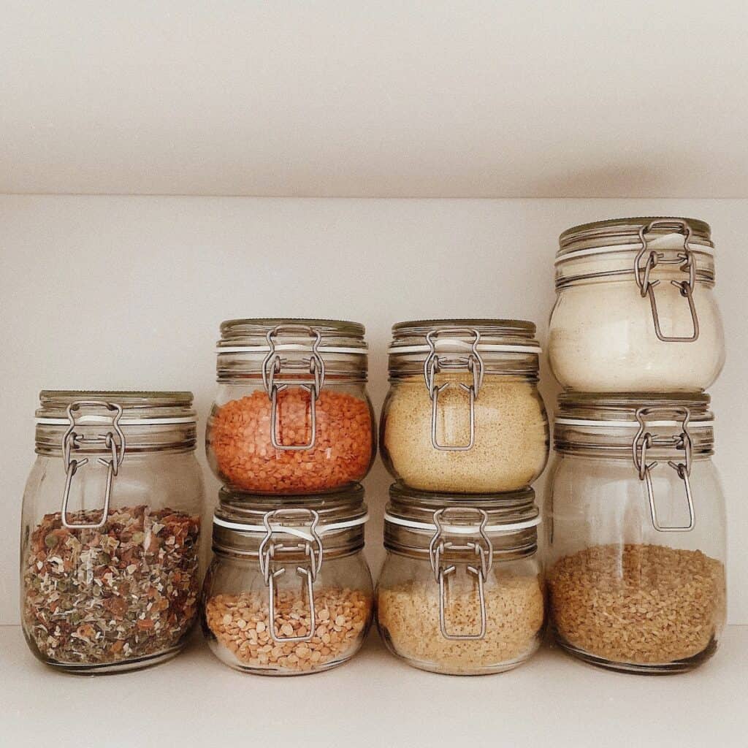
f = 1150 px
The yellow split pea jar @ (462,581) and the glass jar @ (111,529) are 21.1 cm apart.
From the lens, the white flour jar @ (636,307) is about 69.4 cm away.
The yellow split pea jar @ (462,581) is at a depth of 68.6 cm.
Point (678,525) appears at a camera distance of 71.1 cm.
